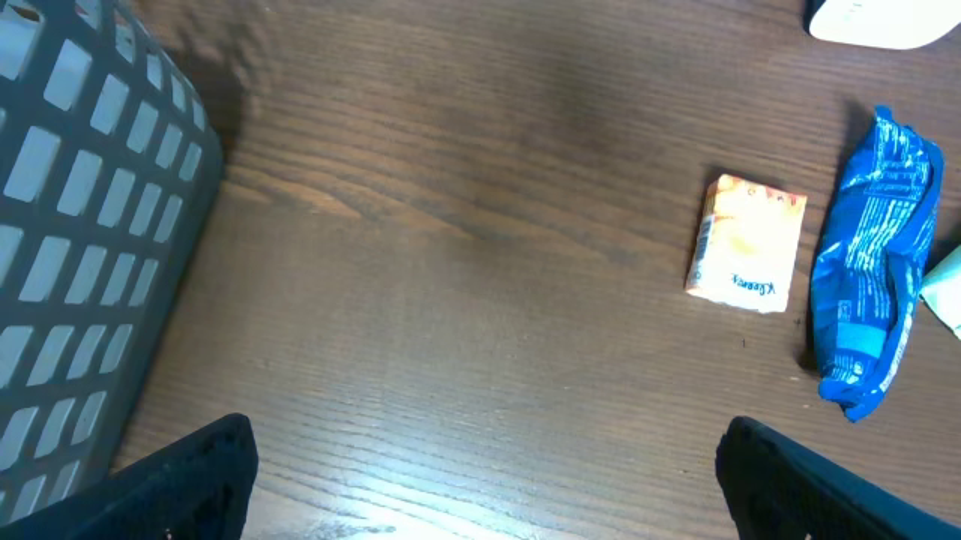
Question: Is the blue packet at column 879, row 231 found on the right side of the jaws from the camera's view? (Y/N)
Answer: Y.

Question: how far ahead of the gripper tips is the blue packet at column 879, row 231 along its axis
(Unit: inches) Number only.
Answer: 8.3

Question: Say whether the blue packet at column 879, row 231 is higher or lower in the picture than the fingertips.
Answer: Higher.

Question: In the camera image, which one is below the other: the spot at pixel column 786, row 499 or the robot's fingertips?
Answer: The spot at pixel column 786, row 499.

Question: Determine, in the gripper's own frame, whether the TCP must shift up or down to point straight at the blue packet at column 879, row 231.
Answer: down

